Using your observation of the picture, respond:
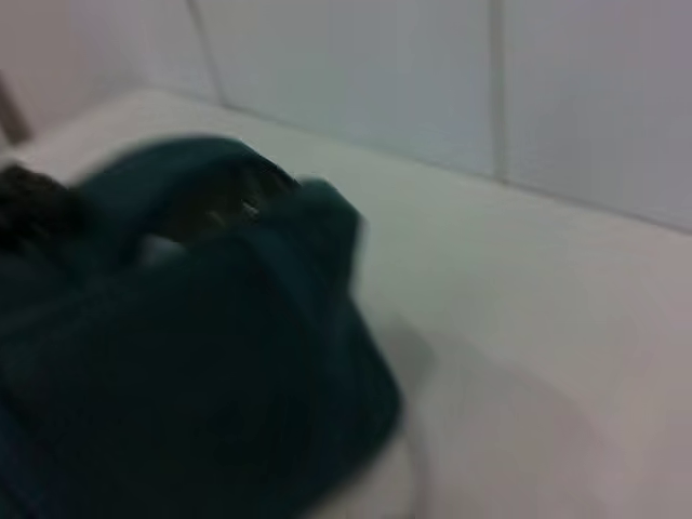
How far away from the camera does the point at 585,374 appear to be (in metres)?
0.39

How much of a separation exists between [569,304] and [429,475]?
154mm

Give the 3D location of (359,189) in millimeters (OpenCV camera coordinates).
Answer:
(5, -63, 570)

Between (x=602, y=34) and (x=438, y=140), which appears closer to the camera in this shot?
(x=602, y=34)

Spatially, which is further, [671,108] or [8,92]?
[8,92]

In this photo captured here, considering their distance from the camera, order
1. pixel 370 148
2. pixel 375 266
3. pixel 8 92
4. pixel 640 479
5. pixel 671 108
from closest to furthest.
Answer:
pixel 640 479
pixel 671 108
pixel 375 266
pixel 370 148
pixel 8 92

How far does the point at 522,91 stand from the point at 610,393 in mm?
220

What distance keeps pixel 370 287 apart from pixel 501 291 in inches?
3.68

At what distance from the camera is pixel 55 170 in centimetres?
69.7

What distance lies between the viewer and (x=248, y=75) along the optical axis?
68.4 centimetres

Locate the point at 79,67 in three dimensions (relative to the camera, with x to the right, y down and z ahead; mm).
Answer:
(-385, -273, 929)

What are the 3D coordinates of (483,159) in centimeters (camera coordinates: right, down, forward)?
(10.7, -8.4, 53.8)

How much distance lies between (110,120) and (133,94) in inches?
2.49

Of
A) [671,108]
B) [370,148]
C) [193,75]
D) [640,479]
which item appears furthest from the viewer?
[193,75]

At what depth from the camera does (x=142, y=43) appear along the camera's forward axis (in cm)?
78.1

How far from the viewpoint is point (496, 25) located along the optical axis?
0.45 meters

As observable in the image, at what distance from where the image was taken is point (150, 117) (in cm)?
75.3

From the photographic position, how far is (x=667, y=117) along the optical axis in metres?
0.41

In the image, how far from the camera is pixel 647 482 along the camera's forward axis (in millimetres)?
337

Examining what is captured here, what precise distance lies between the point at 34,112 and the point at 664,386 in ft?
3.68

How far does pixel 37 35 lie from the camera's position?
3.126 ft

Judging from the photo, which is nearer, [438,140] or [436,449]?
[436,449]

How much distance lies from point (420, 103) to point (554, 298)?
0.679 feet
